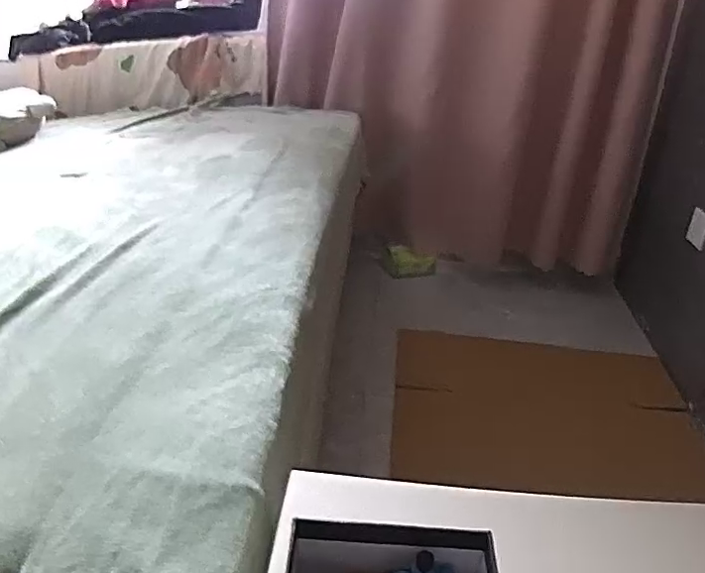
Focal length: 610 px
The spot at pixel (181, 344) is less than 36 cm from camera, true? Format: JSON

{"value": false}

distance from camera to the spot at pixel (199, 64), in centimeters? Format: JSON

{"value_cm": 164.1}

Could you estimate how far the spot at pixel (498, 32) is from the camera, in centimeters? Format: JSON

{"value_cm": 143.8}

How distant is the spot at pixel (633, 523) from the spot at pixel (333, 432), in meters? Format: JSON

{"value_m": 0.790}

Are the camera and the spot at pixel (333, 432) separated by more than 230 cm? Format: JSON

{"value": false}

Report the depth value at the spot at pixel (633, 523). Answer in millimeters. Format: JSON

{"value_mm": 360}

